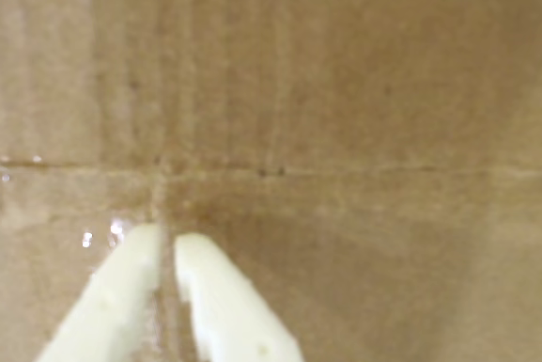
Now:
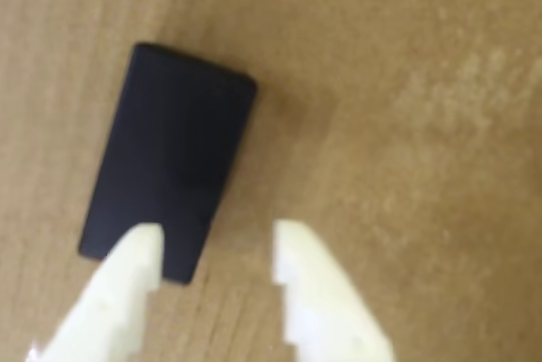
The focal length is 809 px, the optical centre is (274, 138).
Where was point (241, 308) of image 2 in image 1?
out of view
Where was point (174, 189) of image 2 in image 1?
out of view
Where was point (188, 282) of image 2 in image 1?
out of view
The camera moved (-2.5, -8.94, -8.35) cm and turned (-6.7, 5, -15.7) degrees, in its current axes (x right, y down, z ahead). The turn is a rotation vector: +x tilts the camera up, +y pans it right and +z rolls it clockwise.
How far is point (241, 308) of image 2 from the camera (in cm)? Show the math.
Same point in image 1: out of view, so can't triangulate
Estimated depth ≈ 13.8 cm
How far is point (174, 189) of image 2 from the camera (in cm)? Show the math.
Same point in image 1: out of view, so can't triangulate
Estimated depth ≈ 11.2 cm
